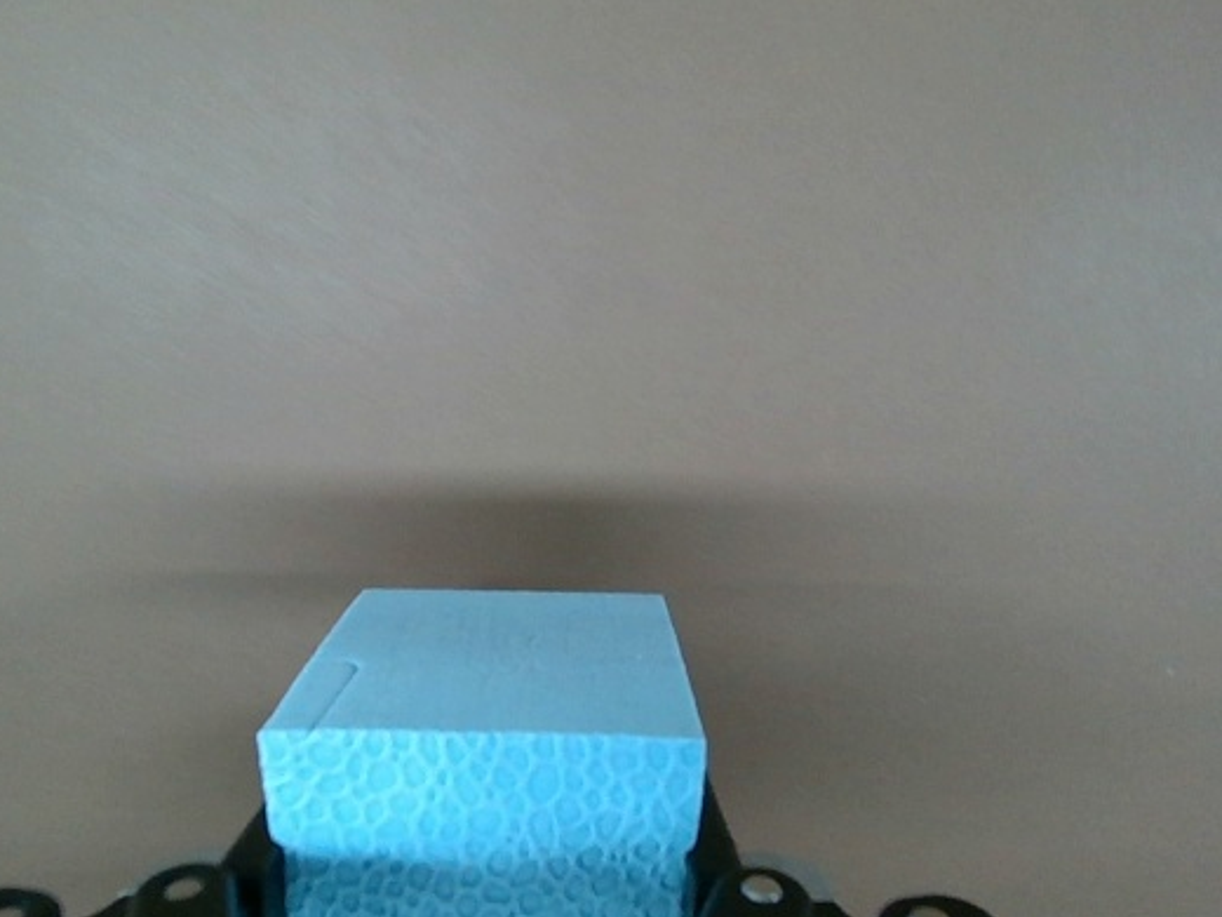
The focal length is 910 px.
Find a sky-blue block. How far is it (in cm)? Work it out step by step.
Location: (482, 758)
Opposite edges: (266, 798), (700, 803)
Size in the image = √((700 - 266)² + (803 - 798)²) = 434 px
True size ≈ 6.2 cm
Distance = focal length × true size / size in the image = 910 × 6.2 / 434 = 13.0 cm
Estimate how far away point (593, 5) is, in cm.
23.6
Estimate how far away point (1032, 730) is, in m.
0.277
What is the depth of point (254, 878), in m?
0.120
